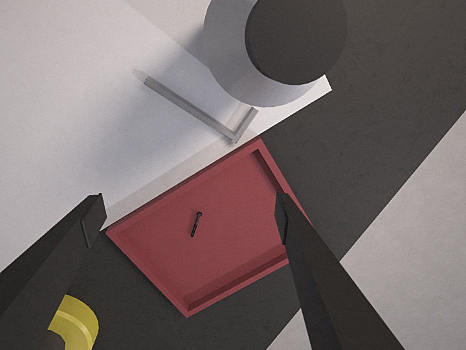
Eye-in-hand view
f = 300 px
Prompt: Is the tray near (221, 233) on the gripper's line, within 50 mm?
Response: no

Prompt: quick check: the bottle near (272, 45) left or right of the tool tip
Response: right

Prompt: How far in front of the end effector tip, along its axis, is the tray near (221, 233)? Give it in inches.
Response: 5.6 in

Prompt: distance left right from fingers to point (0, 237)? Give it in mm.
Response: 191 mm left

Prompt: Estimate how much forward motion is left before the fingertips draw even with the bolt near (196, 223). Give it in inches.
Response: 5.4 in

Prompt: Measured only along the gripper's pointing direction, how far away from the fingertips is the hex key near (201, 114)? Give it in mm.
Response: 146 mm

